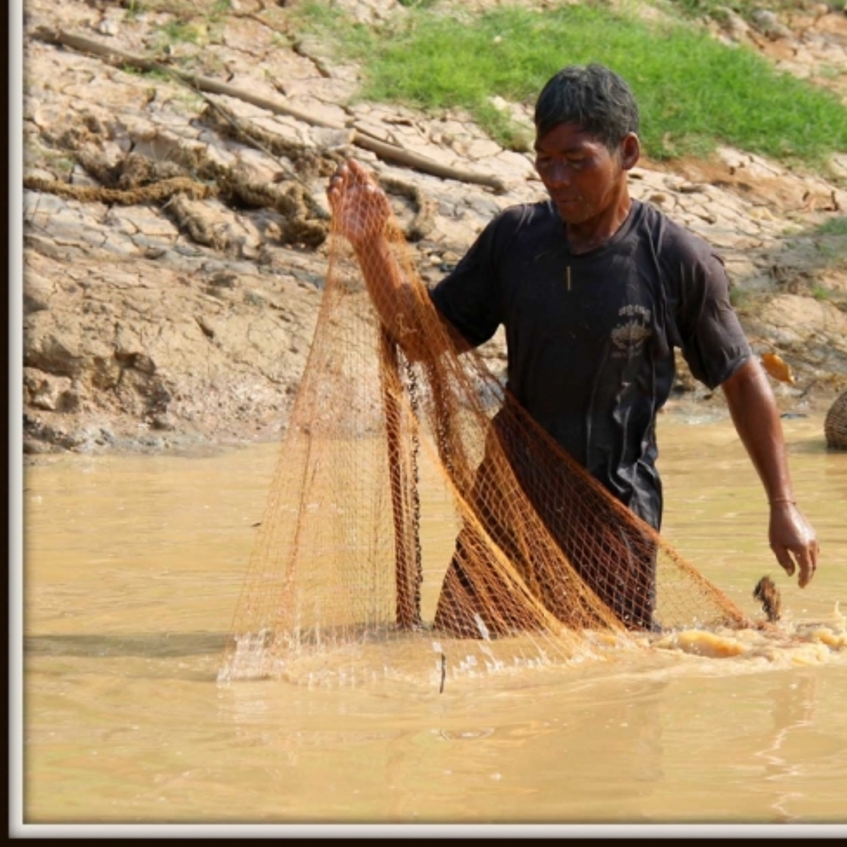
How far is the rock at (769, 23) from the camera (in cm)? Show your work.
Edges: (753, 10), (789, 37)
Actual size ≈ 36.1 cm
Apparent size = √((789 − 753)² + (37 − 10)²) = 45 px
Focal length ≈ 3560 px
Depth = focal length × actual size ÷ apparent size = 3560 × 36.1 ÷ 45 = 2855.9 cm
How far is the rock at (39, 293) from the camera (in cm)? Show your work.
Edges: (29, 268), (29, 313)
Actual size ≈ 20.6 cm
Apparent size = 313 − 268 = 45 px
Depth = focal length × actual size ÷ apparent size = 3560 × 20.6 ÷ 45 = 1629.7 cm
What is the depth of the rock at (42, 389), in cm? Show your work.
Edges: (40, 369), (40, 409)
Actual size ≈ 17.9 cm
Apparent size = 409 − 369 = 40 px
Depth = focal length × actual size ÷ apparent size = 3560 × 17.9 ÷ 40 = 1593.1 cm
